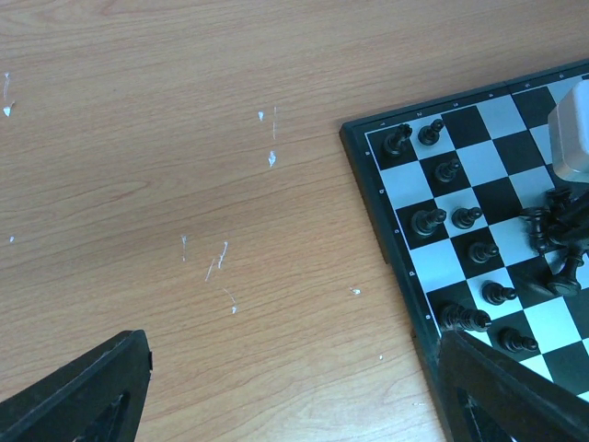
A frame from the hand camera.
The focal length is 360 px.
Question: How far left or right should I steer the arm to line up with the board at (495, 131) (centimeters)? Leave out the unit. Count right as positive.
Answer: 16.0

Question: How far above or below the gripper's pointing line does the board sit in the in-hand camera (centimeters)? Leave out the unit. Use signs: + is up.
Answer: 1.8

